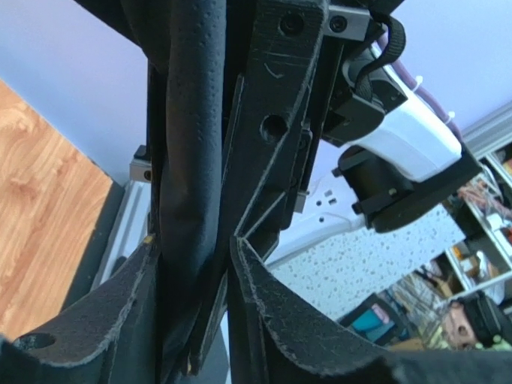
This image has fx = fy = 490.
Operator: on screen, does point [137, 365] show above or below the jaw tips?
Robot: below
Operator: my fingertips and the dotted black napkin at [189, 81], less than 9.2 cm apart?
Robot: yes
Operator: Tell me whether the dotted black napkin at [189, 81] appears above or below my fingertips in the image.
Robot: above
